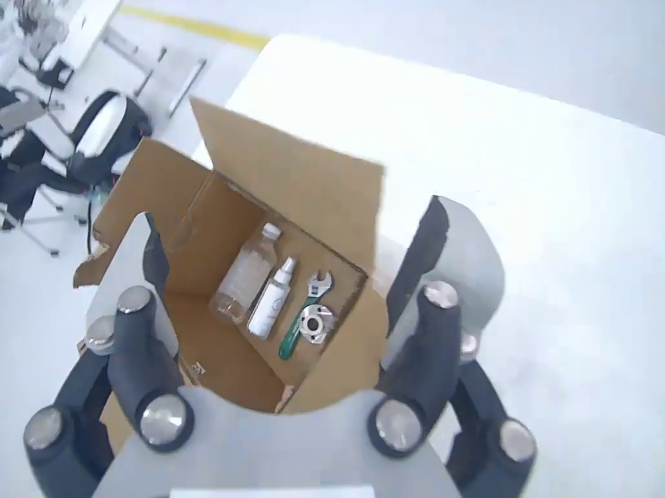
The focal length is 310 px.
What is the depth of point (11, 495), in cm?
178.4
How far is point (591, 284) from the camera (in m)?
0.311
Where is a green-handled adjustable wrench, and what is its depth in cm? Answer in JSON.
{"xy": [318, 286], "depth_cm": 48.5}
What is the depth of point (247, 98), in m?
0.749
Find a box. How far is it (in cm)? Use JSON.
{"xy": [321, 194], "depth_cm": 28.8}
